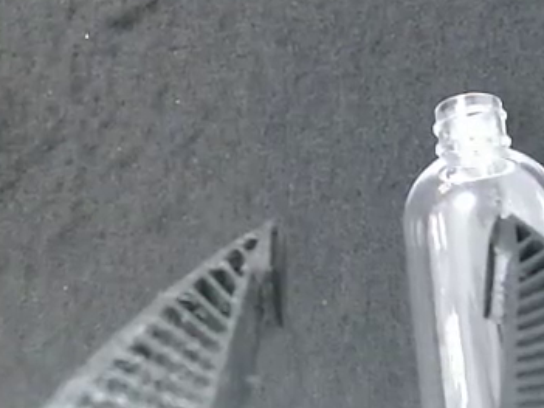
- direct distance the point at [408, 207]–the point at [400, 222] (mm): 8
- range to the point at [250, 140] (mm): 218
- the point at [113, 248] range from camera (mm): 217
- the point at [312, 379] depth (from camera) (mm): 196
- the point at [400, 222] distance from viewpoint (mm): 202
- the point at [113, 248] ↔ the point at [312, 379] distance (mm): 71
